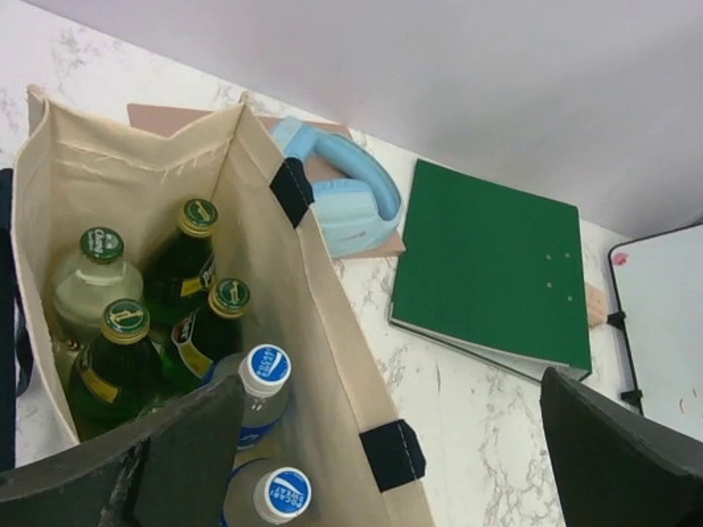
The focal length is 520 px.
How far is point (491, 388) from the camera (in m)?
0.700
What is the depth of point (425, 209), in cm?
77.5
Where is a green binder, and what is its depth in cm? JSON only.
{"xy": [489, 285], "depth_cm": 72.7}
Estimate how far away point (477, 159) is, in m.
0.861
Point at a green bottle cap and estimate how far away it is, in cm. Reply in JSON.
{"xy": [125, 317], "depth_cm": 32.5}
